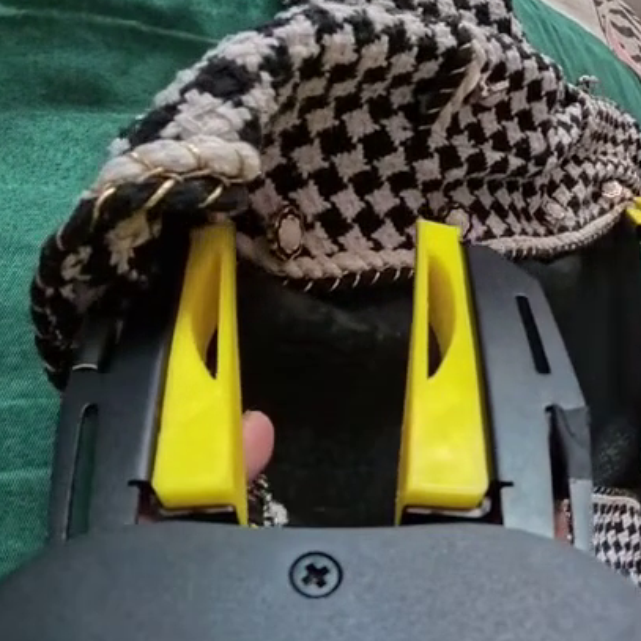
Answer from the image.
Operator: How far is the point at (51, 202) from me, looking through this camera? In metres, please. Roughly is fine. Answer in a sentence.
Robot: The camera is separated from the point at (51, 202) by 0.18 m.
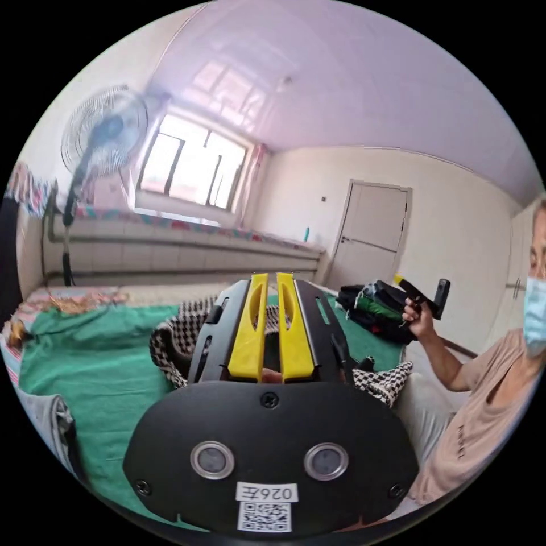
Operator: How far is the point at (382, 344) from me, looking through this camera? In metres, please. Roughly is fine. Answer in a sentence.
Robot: The camera is separated from the point at (382, 344) by 0.73 m.
